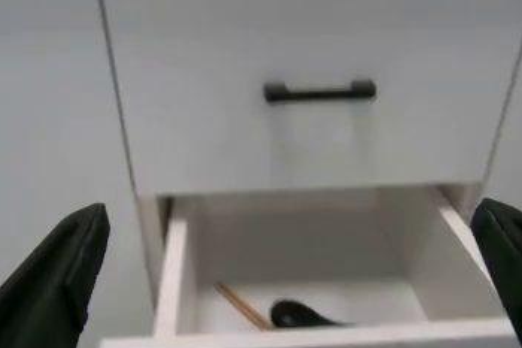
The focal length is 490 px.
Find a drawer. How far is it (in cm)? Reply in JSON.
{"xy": [217, 33], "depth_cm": 42.2}
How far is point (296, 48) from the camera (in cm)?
43.5
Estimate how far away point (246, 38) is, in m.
0.426
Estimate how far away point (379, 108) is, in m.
0.474
